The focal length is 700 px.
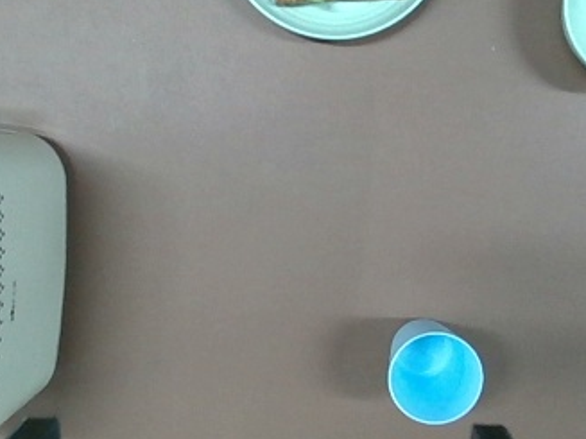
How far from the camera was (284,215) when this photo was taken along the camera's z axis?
2.096 feet

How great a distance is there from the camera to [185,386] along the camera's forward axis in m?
0.662

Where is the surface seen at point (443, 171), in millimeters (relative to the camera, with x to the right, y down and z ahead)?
(137, -44, 626)

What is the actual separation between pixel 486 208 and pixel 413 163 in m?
0.078

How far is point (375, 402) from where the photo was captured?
654 mm

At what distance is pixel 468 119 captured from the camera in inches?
24.38

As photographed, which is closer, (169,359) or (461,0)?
(461,0)

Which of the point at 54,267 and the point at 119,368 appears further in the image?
the point at 119,368

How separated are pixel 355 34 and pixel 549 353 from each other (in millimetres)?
341

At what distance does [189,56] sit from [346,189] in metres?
0.187

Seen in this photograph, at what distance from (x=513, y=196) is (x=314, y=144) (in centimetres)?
18.6

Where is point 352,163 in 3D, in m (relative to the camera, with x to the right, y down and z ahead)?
(0.054, -0.051, 0.630)

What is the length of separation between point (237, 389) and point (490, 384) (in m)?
0.236

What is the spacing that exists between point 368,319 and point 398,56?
24.2 cm

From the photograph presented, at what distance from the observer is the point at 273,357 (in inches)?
25.76

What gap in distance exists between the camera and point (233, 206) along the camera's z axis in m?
0.640

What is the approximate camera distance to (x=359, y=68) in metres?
0.620

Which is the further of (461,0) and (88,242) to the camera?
(88,242)

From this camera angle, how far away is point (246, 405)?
26.03 inches

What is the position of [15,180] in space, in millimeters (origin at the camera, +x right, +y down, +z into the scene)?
(-211, -30, 531)

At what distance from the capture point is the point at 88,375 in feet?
2.186
